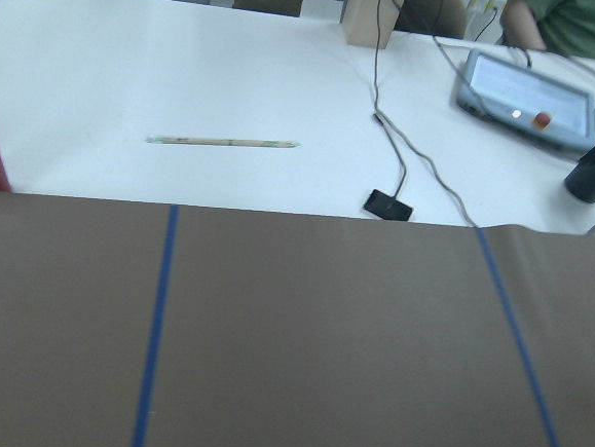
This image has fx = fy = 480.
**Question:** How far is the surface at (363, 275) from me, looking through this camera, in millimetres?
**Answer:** 569 millimetres.

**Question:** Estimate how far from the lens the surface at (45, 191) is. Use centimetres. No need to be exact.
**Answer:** 59 centimetres.

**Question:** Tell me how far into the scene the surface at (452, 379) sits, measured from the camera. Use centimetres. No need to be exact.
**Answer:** 52 centimetres.

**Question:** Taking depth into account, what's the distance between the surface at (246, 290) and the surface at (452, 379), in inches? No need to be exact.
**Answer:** 10 inches.

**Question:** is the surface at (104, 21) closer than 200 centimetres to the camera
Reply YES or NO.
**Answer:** YES.

